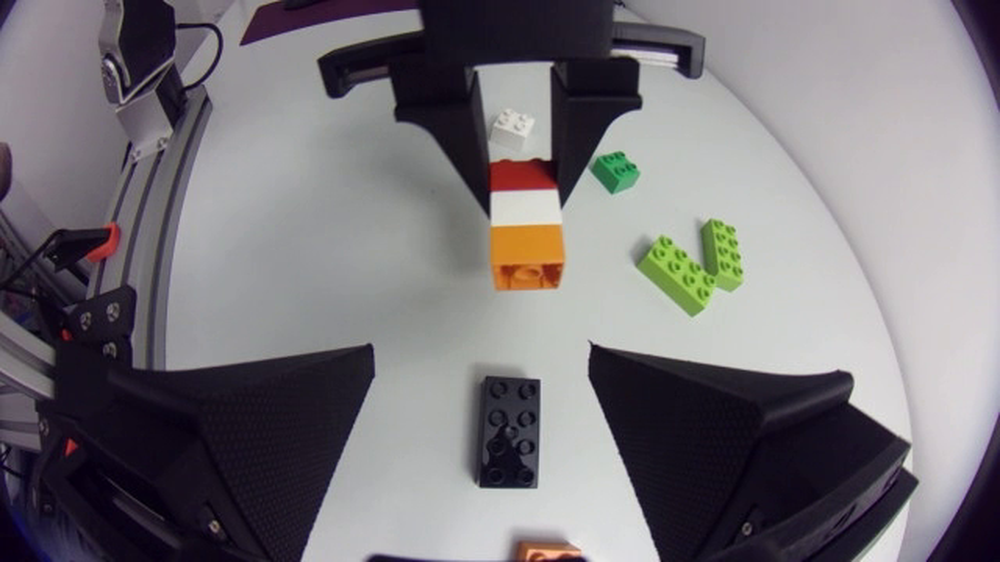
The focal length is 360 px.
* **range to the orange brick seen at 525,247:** 5.9 in
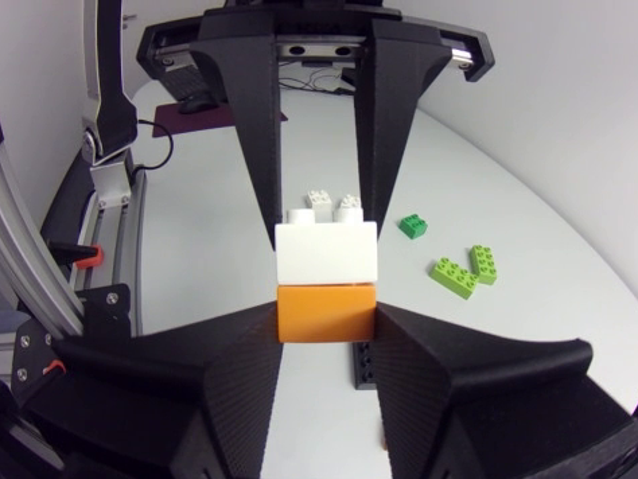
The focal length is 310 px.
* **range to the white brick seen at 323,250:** 3.7 in
